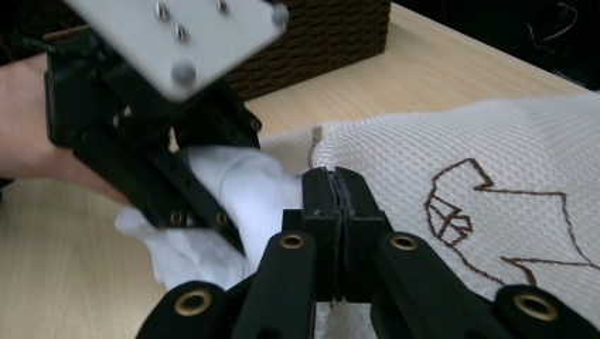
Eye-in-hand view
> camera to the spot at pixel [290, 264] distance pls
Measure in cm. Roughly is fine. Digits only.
6
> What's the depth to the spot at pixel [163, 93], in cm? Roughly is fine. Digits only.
9
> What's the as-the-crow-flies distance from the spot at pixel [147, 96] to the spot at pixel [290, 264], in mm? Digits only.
89
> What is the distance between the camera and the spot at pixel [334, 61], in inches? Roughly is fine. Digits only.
15
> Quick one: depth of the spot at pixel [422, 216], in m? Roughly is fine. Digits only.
0.21
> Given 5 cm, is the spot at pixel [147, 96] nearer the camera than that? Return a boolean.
False
